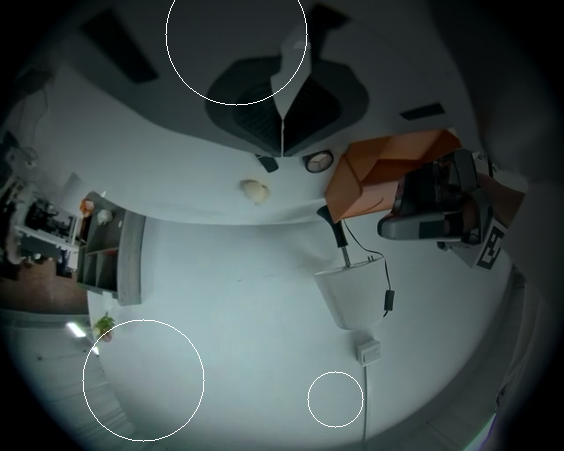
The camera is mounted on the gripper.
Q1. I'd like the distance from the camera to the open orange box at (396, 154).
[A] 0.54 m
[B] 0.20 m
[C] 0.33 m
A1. [B] 0.20 m

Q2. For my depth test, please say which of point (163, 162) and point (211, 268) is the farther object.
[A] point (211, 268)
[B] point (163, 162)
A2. [A] point (211, 268)

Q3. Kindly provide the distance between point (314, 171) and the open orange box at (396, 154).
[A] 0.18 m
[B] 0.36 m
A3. [A] 0.18 m

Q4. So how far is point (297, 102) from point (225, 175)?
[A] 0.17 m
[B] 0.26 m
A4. [A] 0.17 m

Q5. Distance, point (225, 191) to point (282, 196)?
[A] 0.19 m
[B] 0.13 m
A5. [B] 0.13 m

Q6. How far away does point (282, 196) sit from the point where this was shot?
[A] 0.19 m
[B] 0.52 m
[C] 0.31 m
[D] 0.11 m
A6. [C] 0.31 m

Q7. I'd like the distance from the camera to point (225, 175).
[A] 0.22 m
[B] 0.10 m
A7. [A] 0.22 m

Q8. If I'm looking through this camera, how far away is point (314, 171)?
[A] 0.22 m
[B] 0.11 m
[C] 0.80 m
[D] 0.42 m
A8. [A] 0.22 m

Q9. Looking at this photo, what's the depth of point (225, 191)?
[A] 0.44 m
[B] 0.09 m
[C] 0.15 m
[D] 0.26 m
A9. [D] 0.26 m

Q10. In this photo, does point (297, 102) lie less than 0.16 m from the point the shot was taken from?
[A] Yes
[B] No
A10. [A] Yes

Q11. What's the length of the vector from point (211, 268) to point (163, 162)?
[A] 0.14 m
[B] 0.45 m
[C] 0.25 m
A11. [B] 0.45 m

